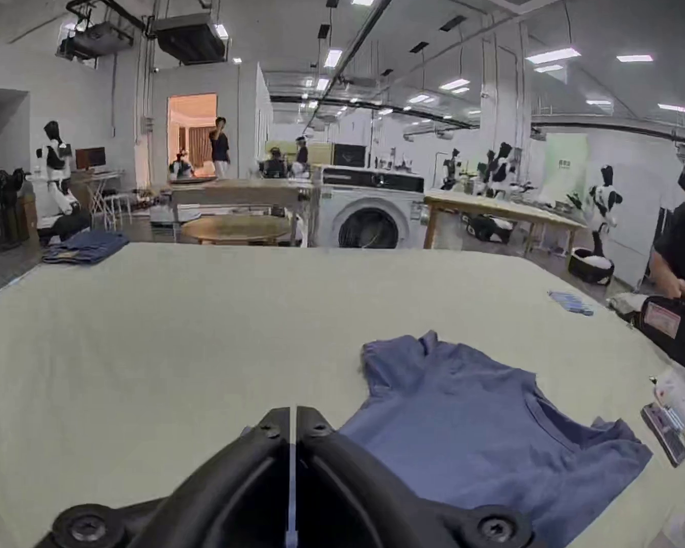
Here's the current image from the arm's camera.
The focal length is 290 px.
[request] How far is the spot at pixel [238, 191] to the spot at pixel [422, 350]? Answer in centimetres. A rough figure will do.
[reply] 133 centimetres.
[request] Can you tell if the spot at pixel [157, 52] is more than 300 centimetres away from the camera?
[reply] Yes.
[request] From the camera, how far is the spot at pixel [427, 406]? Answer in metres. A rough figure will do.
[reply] 0.36 metres.
